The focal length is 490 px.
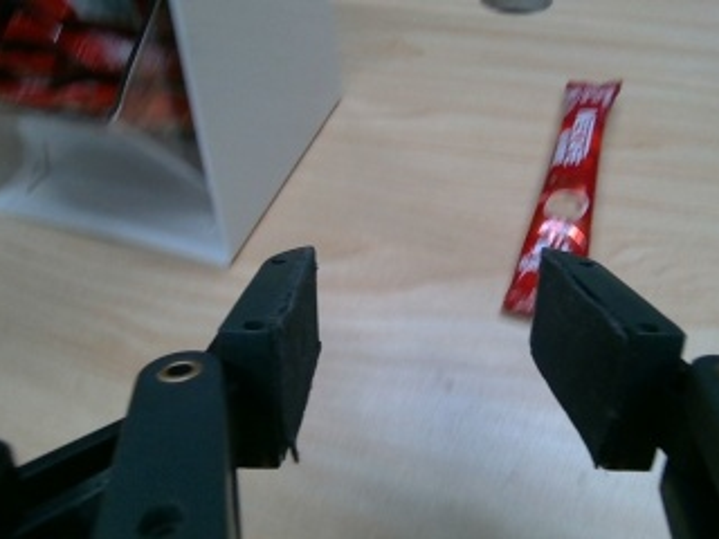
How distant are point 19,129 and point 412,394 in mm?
226

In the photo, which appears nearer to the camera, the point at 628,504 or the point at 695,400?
the point at 695,400

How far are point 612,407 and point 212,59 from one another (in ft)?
0.50

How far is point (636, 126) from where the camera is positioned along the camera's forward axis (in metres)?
0.23

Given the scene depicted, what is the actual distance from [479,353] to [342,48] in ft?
0.75

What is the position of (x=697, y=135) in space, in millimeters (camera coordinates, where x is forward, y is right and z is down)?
(227, 164, -65)

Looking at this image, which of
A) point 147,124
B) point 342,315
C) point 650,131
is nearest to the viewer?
point 147,124

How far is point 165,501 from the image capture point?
0.05 m

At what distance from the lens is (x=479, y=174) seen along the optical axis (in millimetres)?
223

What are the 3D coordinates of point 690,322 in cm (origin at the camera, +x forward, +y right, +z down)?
(16.4, 11.6, 1.9)

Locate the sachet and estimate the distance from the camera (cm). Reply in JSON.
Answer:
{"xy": [565, 192], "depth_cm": 20.2}

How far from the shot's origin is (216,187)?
0.18 m

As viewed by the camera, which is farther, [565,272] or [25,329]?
[25,329]

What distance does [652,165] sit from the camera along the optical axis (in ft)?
0.71

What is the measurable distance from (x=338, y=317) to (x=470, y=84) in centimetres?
16.8

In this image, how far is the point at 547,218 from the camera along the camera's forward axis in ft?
0.64

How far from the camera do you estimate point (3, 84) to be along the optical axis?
5.28 inches

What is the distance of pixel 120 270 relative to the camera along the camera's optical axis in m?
0.21
